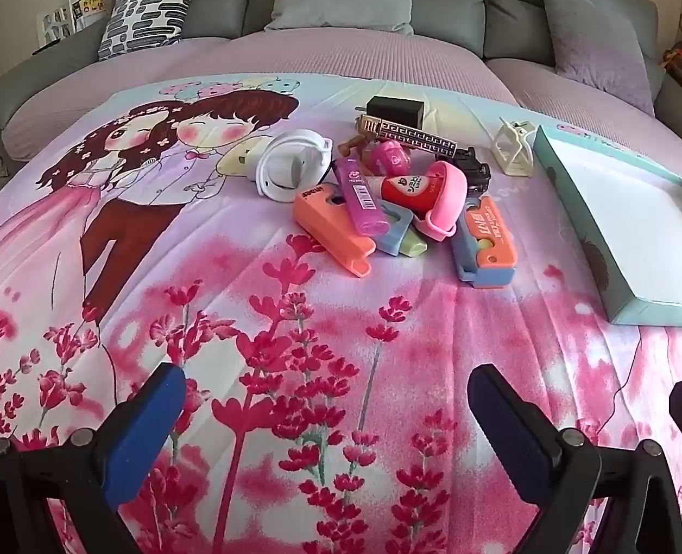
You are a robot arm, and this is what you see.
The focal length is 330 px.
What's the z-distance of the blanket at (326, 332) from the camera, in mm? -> Around 169 millimeters.
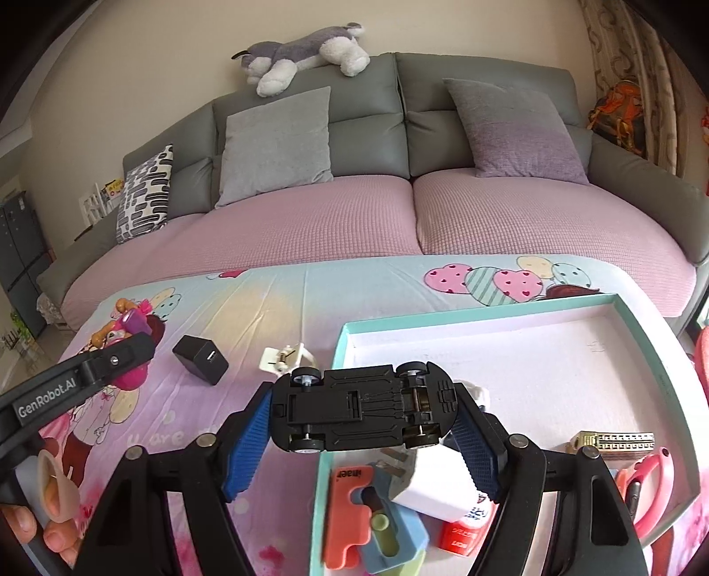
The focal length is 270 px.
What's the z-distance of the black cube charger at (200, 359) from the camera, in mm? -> Around 227 millimeters.
